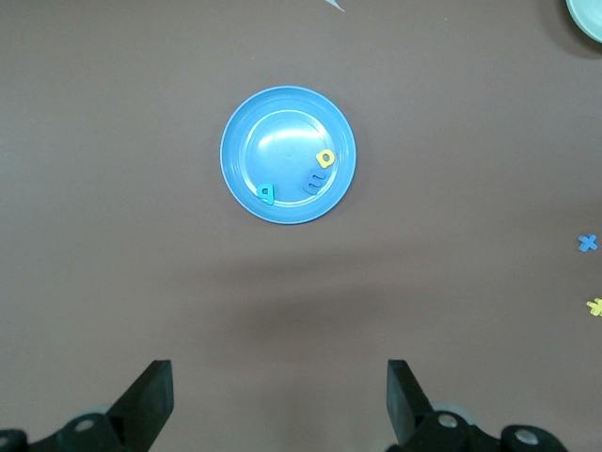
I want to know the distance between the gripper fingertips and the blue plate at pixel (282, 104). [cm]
44.2 cm

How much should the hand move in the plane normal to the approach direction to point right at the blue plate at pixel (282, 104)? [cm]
2.1 cm left, then 21.3 cm up

